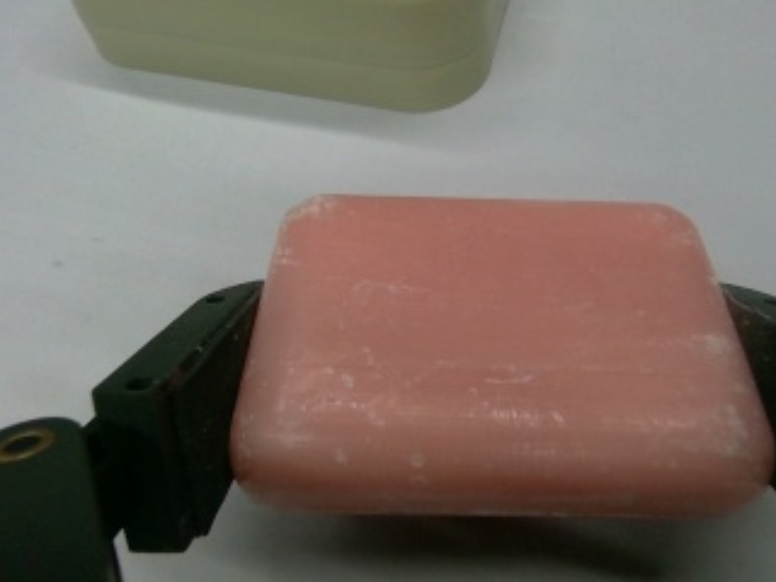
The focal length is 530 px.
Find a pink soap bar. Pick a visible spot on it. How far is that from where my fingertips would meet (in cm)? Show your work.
Where the fingertips would meet: at (481, 331), depth ~ 11.2 cm
Pink soap bar: at (495, 369), depth ~ 7.0 cm
Ahead = object depth - fingertip depth = 7.0 - 11.2 = -4.2 cm
Right of the fingertips ~ -0.1 cm
Down from the fingertips ~ 0.2 cm
Total distance = sqrt(ahead**2 + right**2 + down**2) = sqrt((-4.2)**2 + (-0.1)**2 + 0.2**2) = 4.2 cm
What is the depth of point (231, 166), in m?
0.136
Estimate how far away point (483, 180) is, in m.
0.132
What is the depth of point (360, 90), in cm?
14.1
